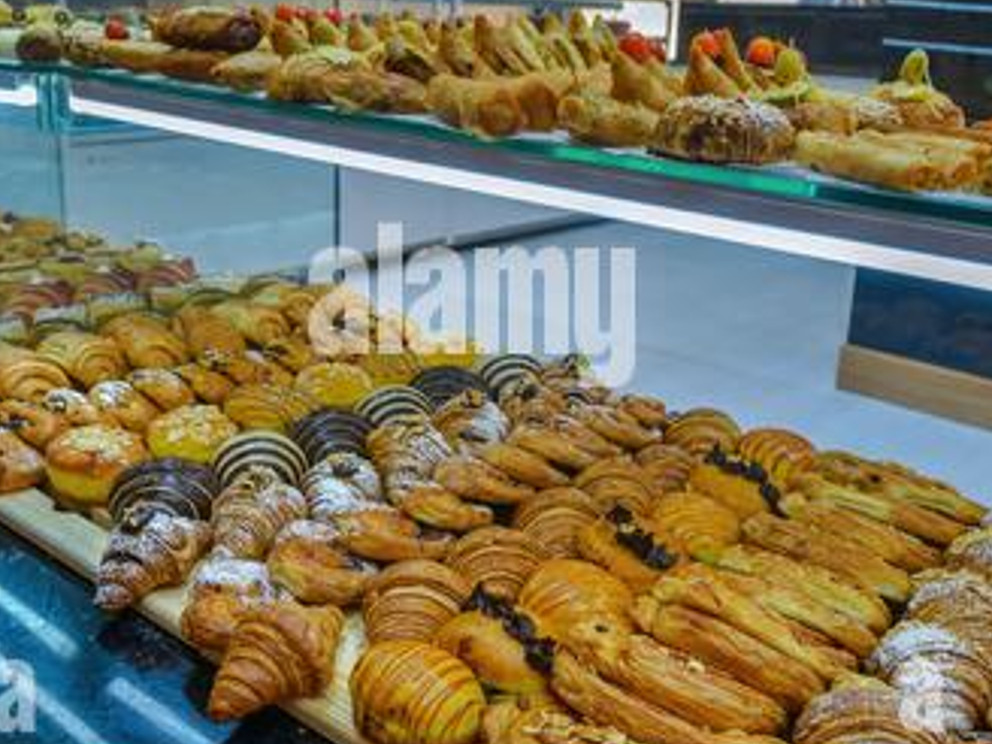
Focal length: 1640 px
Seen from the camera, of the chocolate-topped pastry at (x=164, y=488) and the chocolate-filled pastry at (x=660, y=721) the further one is the chocolate-topped pastry.
